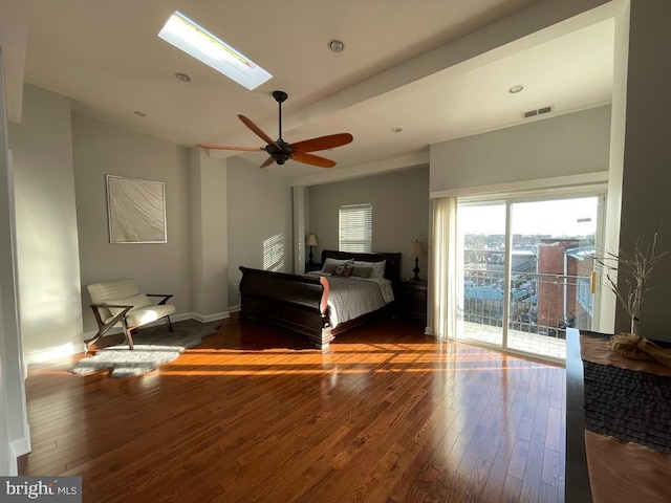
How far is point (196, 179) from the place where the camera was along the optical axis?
15.4 feet

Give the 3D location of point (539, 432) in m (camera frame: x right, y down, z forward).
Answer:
(1.49, 1.32, 2.04)

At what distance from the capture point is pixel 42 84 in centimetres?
299

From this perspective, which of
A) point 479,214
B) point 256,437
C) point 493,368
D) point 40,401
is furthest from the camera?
point 479,214

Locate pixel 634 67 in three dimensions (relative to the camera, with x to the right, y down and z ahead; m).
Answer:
(1.68, -1.03, 1.57)

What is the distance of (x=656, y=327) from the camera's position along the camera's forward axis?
155cm

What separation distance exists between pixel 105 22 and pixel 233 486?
3.33 meters

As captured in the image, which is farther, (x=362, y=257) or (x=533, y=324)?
(x=362, y=257)

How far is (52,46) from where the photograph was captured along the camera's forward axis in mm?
2379

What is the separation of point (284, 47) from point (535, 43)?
1.84 meters

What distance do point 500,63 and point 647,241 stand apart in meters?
1.70

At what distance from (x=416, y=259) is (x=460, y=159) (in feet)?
6.07

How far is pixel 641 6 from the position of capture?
1543 mm

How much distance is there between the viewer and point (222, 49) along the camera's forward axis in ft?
8.48

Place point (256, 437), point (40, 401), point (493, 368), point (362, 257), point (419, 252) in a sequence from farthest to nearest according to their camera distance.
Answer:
point (362, 257), point (419, 252), point (493, 368), point (40, 401), point (256, 437)

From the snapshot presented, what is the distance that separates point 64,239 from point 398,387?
13.6 feet

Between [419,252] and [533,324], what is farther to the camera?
[419,252]

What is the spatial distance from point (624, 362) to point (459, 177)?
2904 millimetres

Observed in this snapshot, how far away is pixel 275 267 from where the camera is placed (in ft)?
20.5

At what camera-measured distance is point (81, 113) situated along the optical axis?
3.70 m

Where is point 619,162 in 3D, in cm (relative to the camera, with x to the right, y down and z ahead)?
(175, -55, 172)

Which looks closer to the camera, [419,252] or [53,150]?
[53,150]

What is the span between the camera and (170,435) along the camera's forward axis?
200 cm
